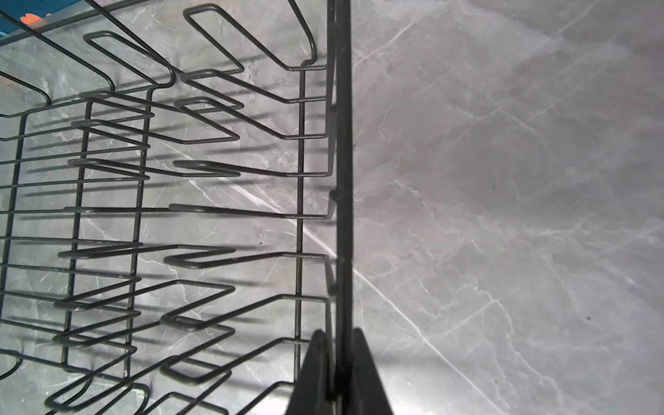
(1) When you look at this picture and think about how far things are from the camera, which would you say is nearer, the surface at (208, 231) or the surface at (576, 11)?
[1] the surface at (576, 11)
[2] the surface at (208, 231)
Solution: [1] the surface at (576, 11)
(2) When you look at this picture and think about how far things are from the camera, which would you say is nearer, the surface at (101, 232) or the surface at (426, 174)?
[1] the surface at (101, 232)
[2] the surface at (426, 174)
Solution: [2] the surface at (426, 174)
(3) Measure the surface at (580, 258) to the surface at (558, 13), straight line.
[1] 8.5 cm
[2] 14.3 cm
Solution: [2] 14.3 cm
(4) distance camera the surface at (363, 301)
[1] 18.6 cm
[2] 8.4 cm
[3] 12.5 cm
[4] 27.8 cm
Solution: [1] 18.6 cm
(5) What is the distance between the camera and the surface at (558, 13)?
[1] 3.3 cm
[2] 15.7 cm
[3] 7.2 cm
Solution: [2] 15.7 cm
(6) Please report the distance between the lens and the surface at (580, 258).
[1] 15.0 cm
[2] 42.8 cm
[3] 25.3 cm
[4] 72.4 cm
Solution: [1] 15.0 cm
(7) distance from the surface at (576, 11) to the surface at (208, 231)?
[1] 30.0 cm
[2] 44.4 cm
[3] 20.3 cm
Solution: [1] 30.0 cm
